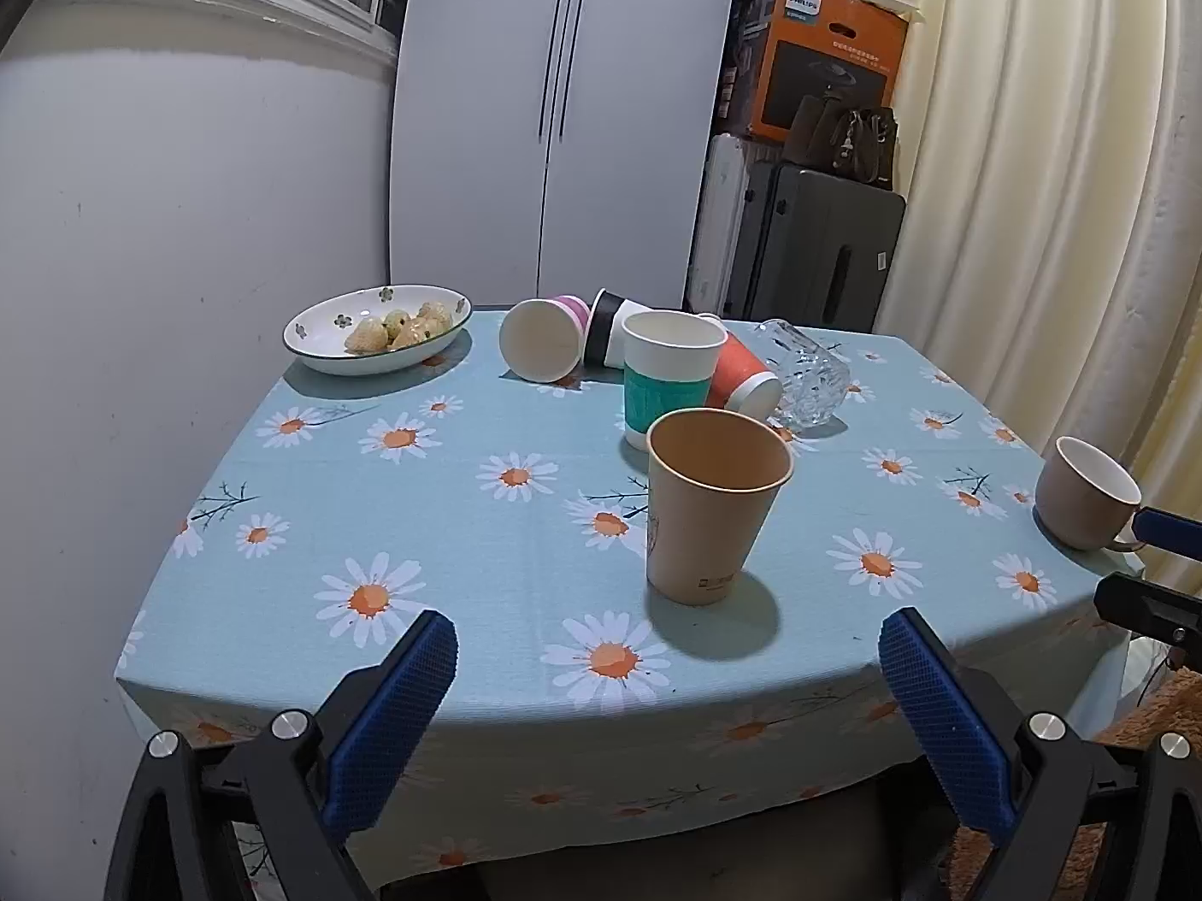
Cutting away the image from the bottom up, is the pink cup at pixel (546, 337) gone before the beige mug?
no

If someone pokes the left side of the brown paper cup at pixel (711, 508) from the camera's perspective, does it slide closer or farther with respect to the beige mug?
closer

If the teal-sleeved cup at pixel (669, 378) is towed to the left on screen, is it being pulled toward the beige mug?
no

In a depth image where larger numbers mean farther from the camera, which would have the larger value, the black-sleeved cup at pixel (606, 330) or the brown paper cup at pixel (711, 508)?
the black-sleeved cup

